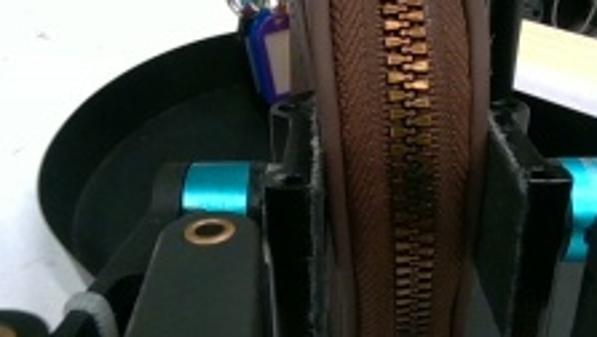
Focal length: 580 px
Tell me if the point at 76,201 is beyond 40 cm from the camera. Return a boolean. False
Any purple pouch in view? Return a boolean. False
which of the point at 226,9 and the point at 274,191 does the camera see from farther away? point at 226,9
